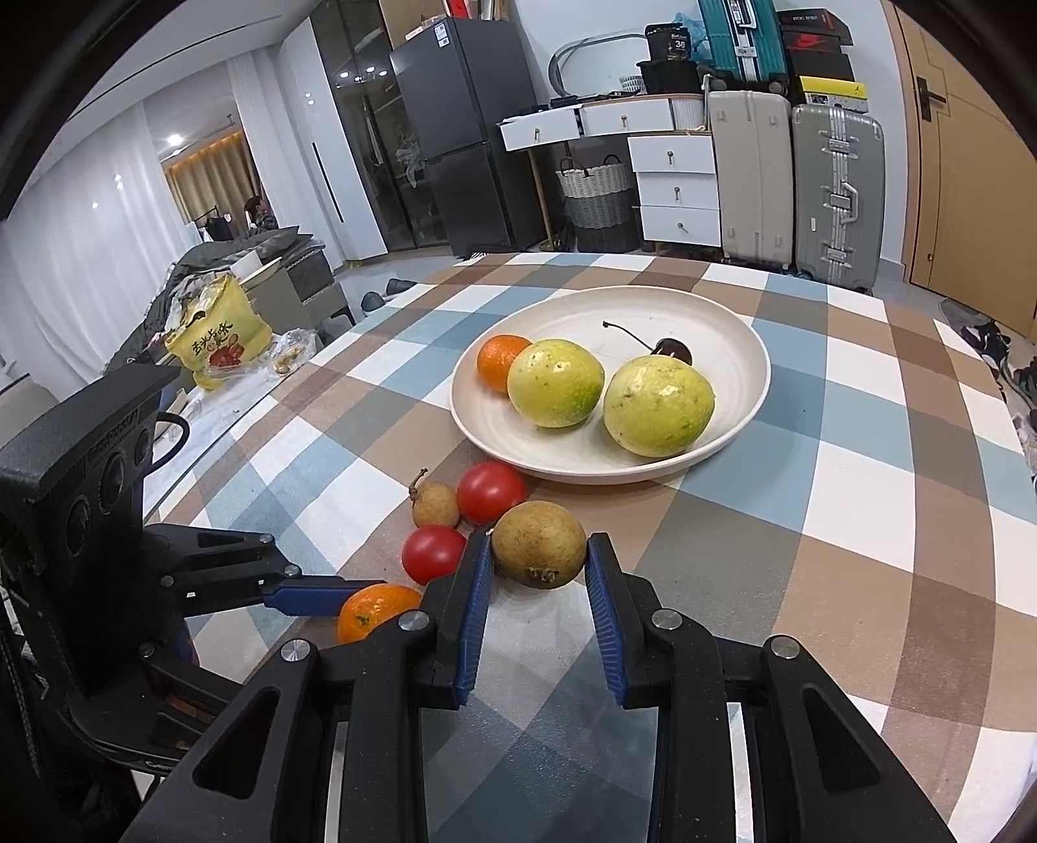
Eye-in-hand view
1. After turning this image 90 degrees to the right, is the plate located at (729, 352) in the bottom or top half?
Bottom.
2. If you pull the plate located at (729, 352) toward the centre of the photo, on which side of it are you, right or left?
Left.
3. If this photo were flipped horizontally, which side would the yellow bag located at (221, 332) be on, right or left?
Right.
